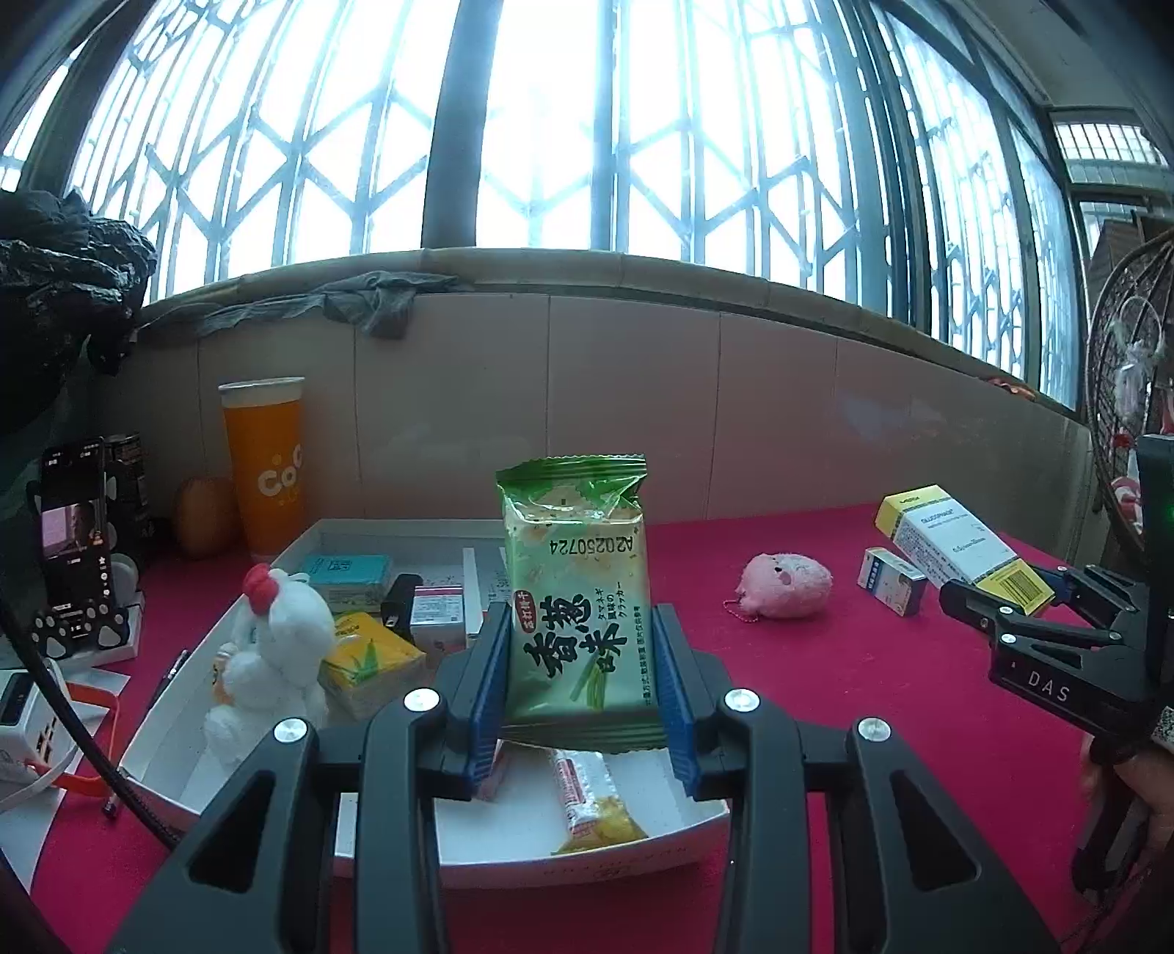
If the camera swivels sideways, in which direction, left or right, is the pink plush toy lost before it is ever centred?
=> left
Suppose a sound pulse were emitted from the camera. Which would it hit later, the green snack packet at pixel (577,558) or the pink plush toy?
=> the pink plush toy
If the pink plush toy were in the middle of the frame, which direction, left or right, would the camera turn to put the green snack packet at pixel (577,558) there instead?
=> left
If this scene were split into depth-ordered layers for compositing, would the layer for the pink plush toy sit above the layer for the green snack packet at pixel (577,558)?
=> no
